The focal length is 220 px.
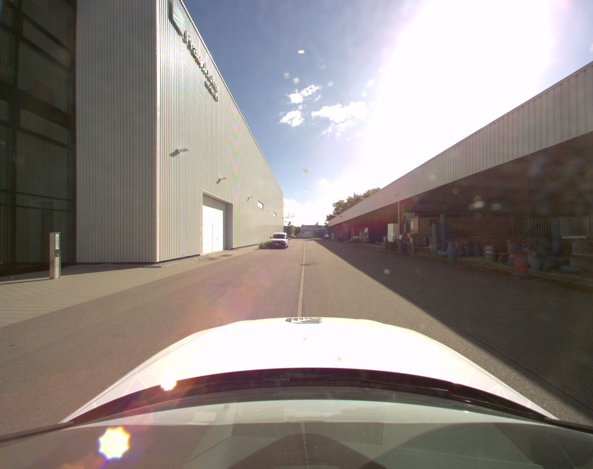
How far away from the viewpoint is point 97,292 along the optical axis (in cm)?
560

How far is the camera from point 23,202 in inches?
415

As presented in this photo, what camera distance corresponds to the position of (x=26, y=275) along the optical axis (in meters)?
8.03

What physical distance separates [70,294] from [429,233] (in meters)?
18.3

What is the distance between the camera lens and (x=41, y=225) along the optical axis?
34.5 feet

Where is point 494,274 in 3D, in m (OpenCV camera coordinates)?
(6.37, 1.35, 7.30)

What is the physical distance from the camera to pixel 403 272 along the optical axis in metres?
8.23

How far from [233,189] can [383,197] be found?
562 inches

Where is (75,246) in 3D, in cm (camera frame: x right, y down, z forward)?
(-1062, 64, 1048)

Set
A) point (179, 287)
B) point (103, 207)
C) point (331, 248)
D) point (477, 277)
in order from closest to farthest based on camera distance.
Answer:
point (179, 287) < point (477, 277) < point (103, 207) < point (331, 248)

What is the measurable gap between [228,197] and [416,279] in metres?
17.2

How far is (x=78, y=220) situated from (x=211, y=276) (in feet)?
26.0

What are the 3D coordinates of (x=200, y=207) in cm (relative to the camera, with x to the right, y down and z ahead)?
(-665, -166, 1467)

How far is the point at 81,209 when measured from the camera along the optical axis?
10468mm

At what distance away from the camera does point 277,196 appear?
56464 mm

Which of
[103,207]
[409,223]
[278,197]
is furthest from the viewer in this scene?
[278,197]

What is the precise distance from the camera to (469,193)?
800 inches

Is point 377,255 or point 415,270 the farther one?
point 377,255

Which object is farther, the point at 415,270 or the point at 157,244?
the point at 157,244

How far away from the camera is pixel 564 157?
36.8ft

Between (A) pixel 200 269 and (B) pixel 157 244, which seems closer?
(A) pixel 200 269

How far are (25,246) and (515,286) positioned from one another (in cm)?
1906

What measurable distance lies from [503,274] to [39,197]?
19.7 m
